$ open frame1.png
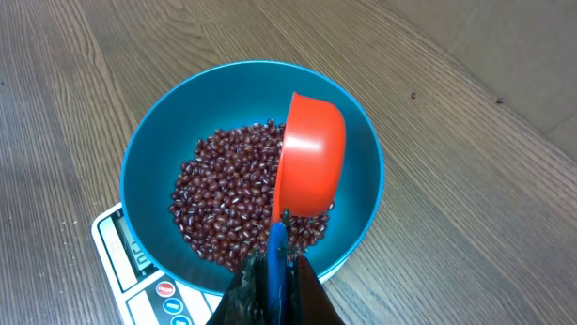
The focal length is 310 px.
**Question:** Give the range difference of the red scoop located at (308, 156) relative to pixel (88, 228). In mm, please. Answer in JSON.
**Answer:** {"value_mm": -150}

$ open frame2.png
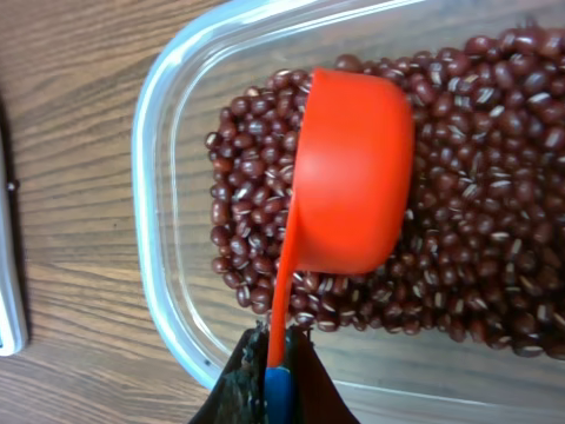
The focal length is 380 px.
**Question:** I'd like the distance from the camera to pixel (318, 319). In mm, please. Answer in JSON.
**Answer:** {"value_mm": 136}

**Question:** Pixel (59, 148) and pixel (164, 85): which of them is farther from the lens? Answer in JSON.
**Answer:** {"value": "pixel (59, 148)"}

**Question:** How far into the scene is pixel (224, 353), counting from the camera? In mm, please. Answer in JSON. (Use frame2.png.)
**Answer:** {"value_mm": 201}

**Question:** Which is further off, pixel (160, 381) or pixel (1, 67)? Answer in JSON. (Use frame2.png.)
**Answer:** {"value": "pixel (1, 67)"}

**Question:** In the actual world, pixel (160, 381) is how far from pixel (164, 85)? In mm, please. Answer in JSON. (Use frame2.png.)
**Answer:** {"value_mm": 177}

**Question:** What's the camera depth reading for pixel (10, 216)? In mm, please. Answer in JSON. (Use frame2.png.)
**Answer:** {"value_mm": 259}

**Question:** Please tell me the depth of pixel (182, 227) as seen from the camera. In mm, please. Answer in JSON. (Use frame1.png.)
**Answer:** {"value_mm": 215}

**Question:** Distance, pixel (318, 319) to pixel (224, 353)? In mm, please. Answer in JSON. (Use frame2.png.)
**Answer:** {"value_mm": 86}

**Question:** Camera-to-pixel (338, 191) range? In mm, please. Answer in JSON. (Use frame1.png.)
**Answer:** {"value_mm": 248}

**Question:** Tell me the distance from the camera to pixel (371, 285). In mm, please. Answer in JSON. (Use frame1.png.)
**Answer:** {"value_mm": 257}

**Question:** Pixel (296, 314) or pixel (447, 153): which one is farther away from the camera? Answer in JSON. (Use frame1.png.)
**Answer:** {"value": "pixel (447, 153)"}

